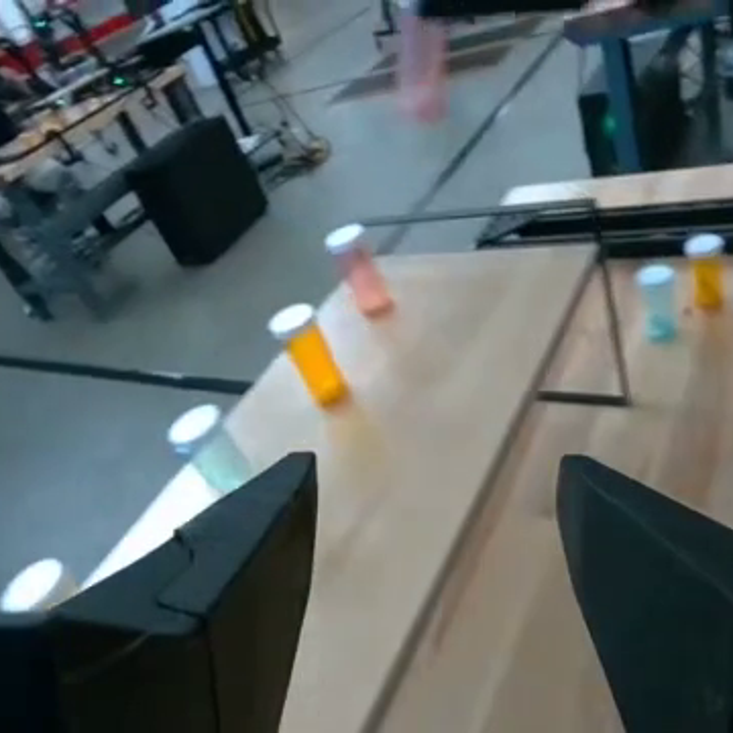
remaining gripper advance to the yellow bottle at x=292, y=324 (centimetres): 26.4
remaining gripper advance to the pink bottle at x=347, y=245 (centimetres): 34.7
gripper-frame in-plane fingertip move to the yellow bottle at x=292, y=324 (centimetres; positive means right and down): (-6.6, 4.7)
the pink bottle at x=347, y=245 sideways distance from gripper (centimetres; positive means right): -3.9
